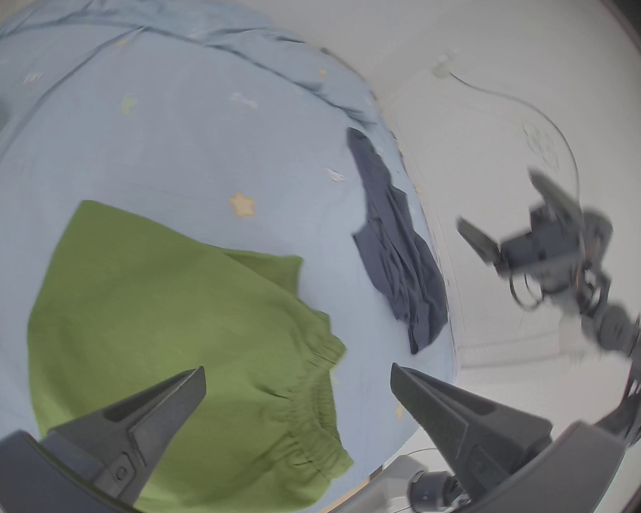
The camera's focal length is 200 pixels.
Can you tell if the spot at (x=269, y=150) is closer to the camera than the spot at (x=307, y=339)? Return a boolean.
false
Give the depth of the spot at (x=234, y=212) relative to the camera. Reply in plain English.
The spot at (x=234, y=212) has a depth from the camera of 23cm.
How far does the spot at (x=436, y=389) lie from the point of view of this shot? Reply in plain English.
The camera sees the spot at (x=436, y=389) at a depth of 6cm.
Any idea how far the spot at (x=436, y=389) is from the spot at (x=287, y=94)? Reply in plain English.
Measured in 3D, the distance from the spot at (x=436, y=389) to the spot at (x=287, y=94) is 58cm.
Assess if the spot at (x=262, y=387) is at a larger distance from the camera than the spot at (x=287, y=94). Return a boolean.
false
What is the distance between the camera and the spot at (x=419, y=276)? Reply in plain English.
The estimated depth of the spot at (x=419, y=276) from the camera is 46cm.
